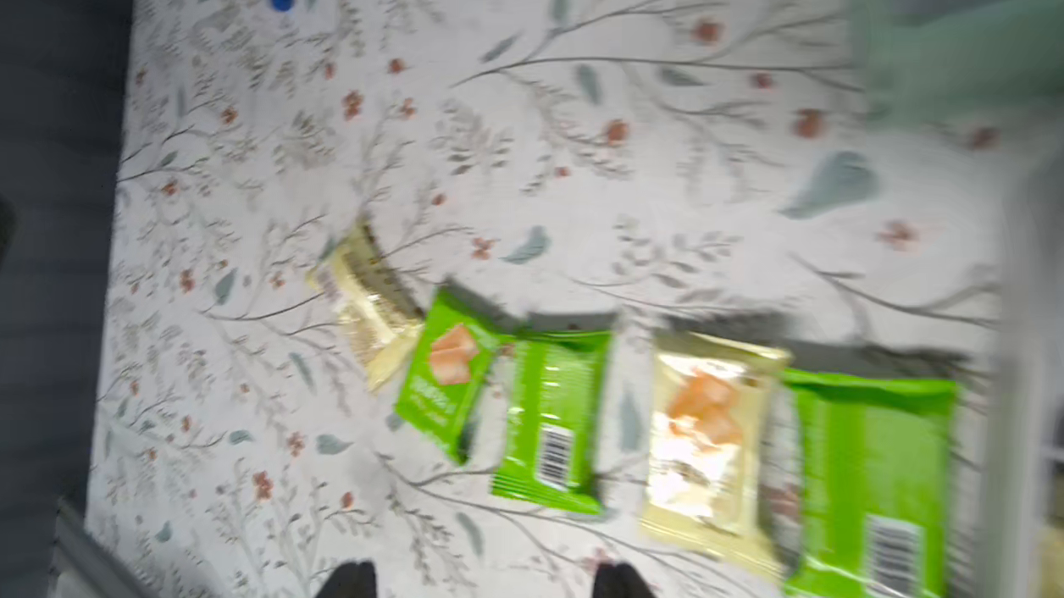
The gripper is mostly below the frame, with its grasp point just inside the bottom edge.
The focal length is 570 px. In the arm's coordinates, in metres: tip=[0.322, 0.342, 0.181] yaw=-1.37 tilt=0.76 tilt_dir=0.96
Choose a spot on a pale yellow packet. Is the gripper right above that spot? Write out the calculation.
Pale yellow packet: at (713, 374)
Spot straight below the gripper: (705, 431)
Gap right in the image ≈ 0.003 m
Gap up in the image ≈ 0.020 m
Image right, in the arm's axes = (cos(yaw), sin(yaw)) = (cos(-1.37), sin(-1.37)) = (0.199, -0.980)
Image up, in the arm's axes = (-sin(yaw), cos(yaw)) = (0.980, 0.199)
Move = gap right × image right + gap up × image up = 0.003 × (0.199, -0.980) + 0.020 × (0.980, 0.199) = (0.020, 0.001) m
Goal = tip + move = (0.322, 0.342) + (0.020, 0.001) = (0.342, 0.343) m
Length of the move = √(0.020² + 0.001²) = 0.02002 m
Lined up (within 0.02 m)? 0.02002 ≥ 0.02, so no
